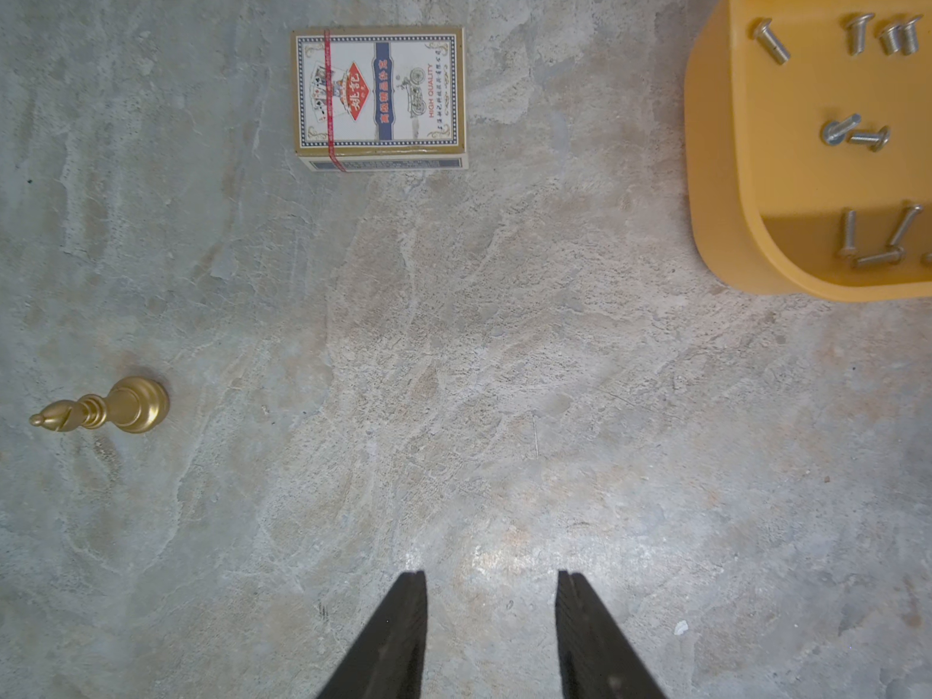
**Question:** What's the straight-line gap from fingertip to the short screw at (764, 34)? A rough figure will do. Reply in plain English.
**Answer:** Distance from the fingertips to the short screw at (764, 34): 28 centimetres.

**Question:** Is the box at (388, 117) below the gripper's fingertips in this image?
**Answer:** No.

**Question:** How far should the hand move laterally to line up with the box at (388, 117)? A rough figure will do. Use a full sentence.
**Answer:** For the fingers to line up with the box, the hand should shift 5 centimetres left.

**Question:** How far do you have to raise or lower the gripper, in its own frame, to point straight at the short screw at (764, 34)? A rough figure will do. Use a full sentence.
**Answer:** In the tool frame, the vertical correction needed to align with the short screw at (764, 34) is 14 centimetres up.

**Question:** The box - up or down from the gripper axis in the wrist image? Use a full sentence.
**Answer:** In the camera picture, the jaws need to travel toward the box by going up.

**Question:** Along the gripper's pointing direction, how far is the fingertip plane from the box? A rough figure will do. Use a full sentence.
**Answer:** The forward distance from the fingertips along the gripper's axis to the box is 17 centimetres.

